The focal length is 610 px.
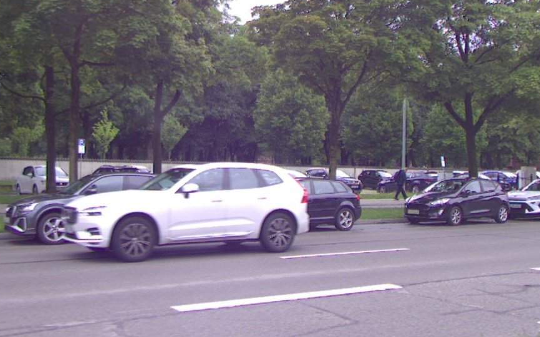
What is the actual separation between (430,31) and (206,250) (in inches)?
535

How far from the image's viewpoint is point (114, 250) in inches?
420

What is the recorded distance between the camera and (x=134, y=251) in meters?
10.7

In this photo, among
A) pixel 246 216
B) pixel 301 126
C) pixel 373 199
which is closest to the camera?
pixel 246 216

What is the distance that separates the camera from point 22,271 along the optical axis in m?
8.34

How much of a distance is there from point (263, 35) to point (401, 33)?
4.63 meters

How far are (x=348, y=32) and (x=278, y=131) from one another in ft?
126

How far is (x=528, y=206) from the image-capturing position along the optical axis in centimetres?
2201

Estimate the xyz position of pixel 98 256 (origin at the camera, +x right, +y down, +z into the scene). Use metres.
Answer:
(-2.87, 1.40, 10.05)

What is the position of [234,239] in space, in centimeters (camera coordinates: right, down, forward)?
(-75, 143, 1286)

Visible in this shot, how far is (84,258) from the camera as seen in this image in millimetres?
9863

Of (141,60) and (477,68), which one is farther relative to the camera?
(477,68)

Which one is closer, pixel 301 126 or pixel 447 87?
pixel 447 87

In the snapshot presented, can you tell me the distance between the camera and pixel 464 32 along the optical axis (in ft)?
82.2

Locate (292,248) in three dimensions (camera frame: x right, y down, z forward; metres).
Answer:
(0.40, 1.44, 11.50)

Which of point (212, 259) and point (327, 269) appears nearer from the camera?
point (327, 269)

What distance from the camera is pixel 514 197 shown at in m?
22.5

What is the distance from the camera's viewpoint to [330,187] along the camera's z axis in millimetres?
12401

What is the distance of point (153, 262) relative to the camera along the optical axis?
9664 mm

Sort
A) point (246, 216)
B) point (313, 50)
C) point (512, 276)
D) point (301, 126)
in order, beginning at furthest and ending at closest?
point (301, 126), point (313, 50), point (246, 216), point (512, 276)

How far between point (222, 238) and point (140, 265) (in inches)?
134

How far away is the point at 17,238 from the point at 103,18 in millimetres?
5040

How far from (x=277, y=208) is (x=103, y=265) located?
376 cm
